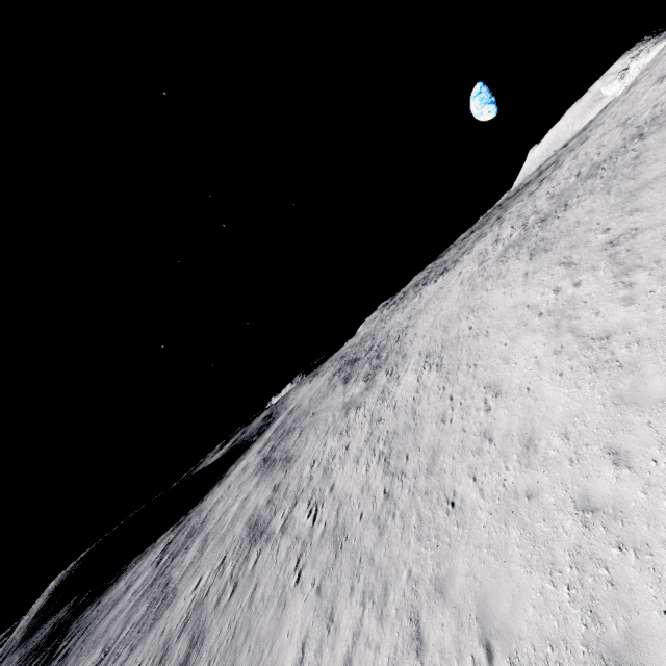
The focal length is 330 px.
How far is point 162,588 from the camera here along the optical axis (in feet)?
106

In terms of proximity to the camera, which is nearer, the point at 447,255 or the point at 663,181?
the point at 663,181

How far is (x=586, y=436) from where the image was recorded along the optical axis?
6.93m

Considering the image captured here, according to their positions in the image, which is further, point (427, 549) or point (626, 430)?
point (427, 549)

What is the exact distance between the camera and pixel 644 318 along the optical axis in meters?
7.41

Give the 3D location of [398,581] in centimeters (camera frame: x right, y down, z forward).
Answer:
(185, 707, 949)

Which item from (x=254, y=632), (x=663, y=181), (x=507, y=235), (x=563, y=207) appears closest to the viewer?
(x=663, y=181)

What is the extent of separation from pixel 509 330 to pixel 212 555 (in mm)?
29951

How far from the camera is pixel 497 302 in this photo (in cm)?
1608

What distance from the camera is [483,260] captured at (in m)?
25.6

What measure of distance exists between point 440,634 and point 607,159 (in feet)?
63.9

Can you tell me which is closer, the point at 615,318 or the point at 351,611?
the point at 615,318

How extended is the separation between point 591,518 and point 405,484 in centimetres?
729

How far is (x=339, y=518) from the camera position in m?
15.4

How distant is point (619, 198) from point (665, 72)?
10.7 meters

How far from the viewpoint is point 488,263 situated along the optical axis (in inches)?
907

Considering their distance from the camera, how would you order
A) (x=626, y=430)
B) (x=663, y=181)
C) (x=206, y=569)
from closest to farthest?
(x=626, y=430) < (x=663, y=181) < (x=206, y=569)

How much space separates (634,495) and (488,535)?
330 cm

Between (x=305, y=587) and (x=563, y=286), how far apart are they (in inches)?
603

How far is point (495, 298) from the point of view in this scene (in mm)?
16703

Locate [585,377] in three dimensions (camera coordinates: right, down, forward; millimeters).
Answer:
(6042, 1059, 7973)

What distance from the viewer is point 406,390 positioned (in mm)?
19281

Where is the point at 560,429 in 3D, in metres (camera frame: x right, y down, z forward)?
(5.24, 2.22, 7.67)
